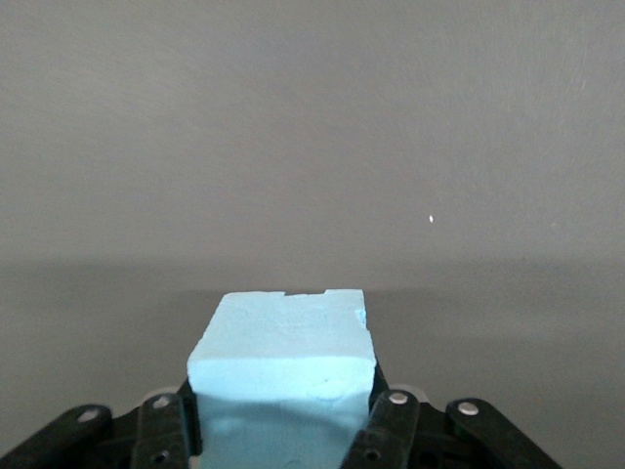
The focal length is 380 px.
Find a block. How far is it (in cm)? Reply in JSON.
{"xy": [280, 366], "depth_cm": 11.5}
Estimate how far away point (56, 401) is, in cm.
25.5
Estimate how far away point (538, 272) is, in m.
0.233
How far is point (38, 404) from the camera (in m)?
0.256
